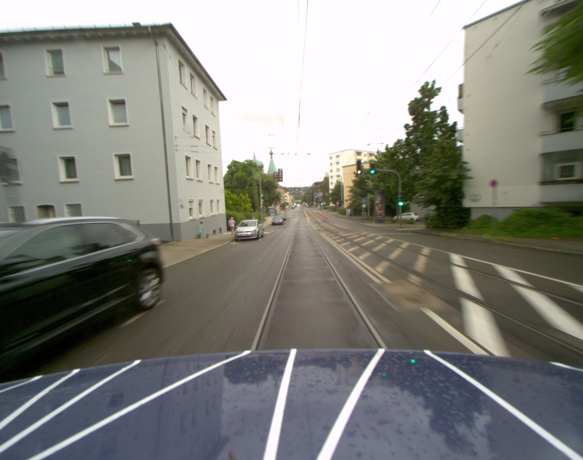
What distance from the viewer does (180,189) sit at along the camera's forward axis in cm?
1671

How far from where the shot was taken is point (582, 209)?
14398 millimetres

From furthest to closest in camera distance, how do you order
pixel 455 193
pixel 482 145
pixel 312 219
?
pixel 312 219
pixel 455 193
pixel 482 145

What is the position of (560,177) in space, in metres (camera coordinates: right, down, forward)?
(14.60, -2.87, 13.92)

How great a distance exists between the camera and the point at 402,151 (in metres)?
28.9

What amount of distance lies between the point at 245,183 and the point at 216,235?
5621 centimetres

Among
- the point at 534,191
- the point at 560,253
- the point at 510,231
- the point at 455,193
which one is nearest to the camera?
the point at 560,253

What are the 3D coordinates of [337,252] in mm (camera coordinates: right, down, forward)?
(1908, 931, 10945)

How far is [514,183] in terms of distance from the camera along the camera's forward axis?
1626 cm

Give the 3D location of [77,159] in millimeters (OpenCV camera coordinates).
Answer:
(-13352, -4424, 16131)

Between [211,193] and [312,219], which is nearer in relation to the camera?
[211,193]

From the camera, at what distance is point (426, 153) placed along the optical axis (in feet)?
80.3

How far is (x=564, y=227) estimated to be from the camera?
1237cm

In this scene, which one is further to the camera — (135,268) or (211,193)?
(211,193)

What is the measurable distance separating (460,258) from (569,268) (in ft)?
8.40

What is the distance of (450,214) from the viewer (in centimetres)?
1935

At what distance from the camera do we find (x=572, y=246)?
9.85 meters

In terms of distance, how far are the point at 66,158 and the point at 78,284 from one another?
18195 mm

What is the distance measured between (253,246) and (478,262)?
35.5 ft

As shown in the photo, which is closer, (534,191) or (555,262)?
(555,262)

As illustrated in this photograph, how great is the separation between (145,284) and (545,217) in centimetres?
1743

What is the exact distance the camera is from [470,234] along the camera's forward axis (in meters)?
16.0

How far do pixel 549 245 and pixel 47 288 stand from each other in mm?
15089
